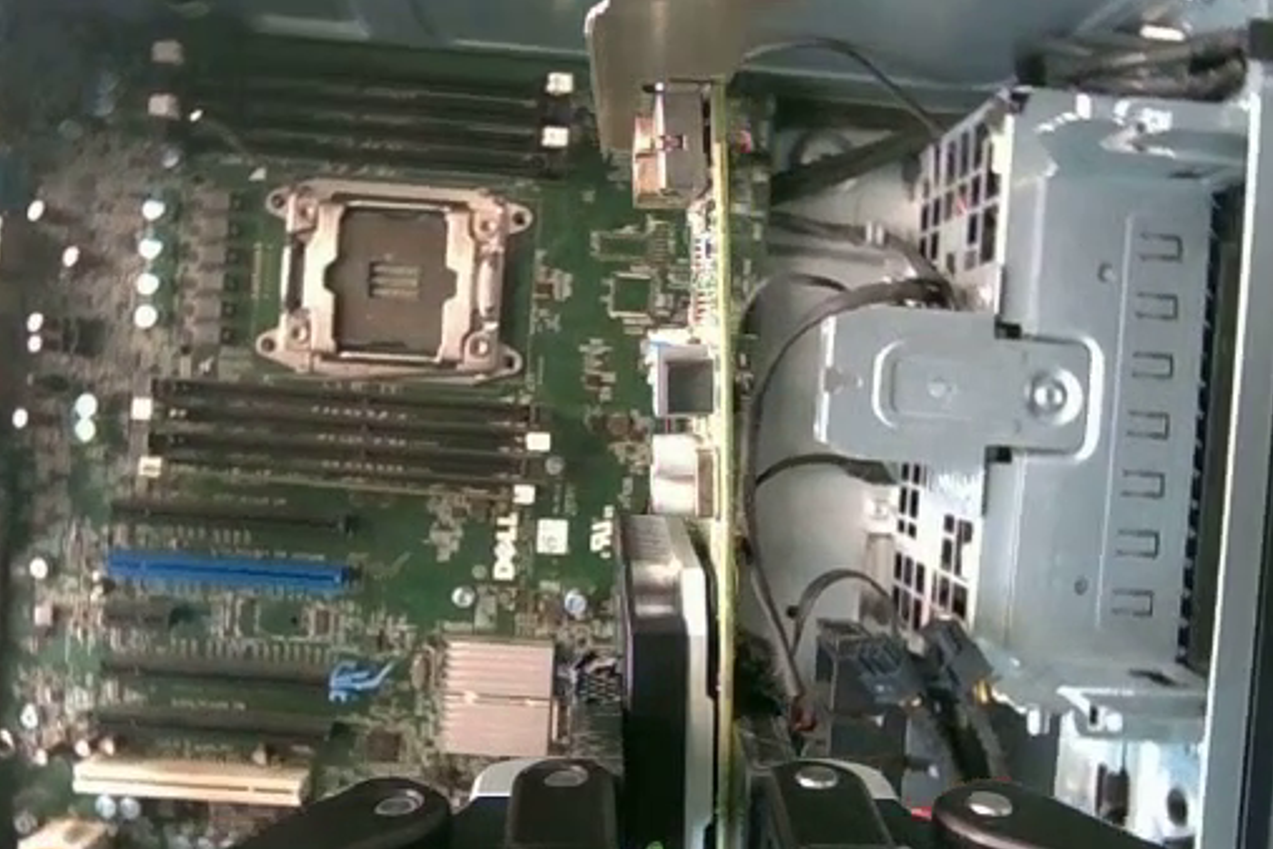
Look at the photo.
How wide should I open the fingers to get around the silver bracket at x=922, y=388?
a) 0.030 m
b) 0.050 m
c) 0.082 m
b
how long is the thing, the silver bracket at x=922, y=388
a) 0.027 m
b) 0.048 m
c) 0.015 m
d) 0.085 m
d
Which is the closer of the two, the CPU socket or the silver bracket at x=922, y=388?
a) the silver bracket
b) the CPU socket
a
